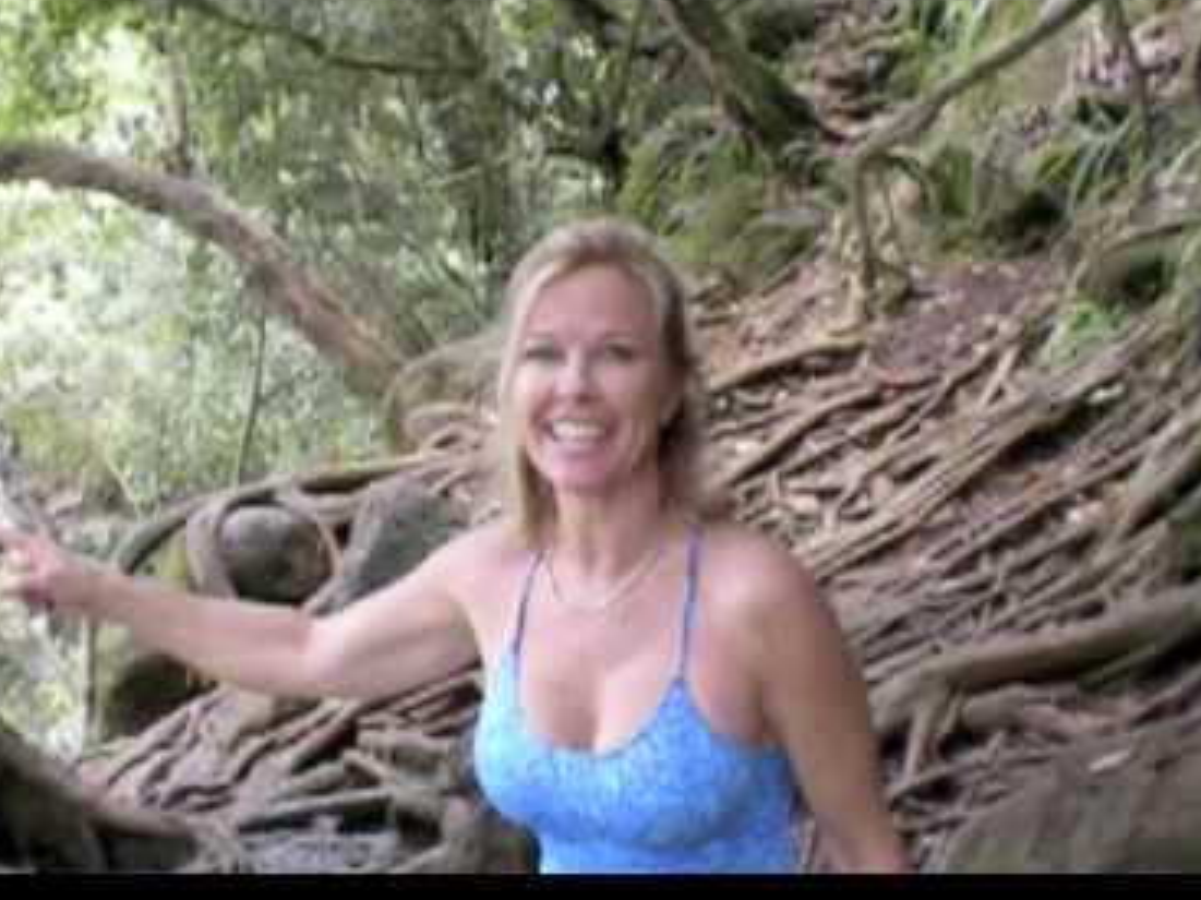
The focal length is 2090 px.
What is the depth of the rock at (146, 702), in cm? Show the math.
Opposite edges: (100, 738), (198, 676)
True size ≈ 31.3 cm
Size in the image = √((198 − 100)² + (738 − 676)²) = 116 px
Depth = focal length × true size ÷ size in the image = 2090 × 31.3 ÷ 116 = 563.9 cm
